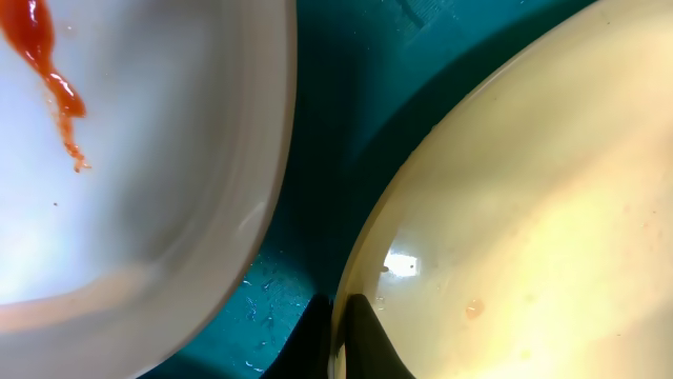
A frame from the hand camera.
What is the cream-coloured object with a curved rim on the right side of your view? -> It looks like a plate or shallow dish.
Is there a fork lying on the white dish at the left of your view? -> No, none is visible.
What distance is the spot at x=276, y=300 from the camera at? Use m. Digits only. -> 0.102
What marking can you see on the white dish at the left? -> It has a reddish-orange smear of what looks like sauce.
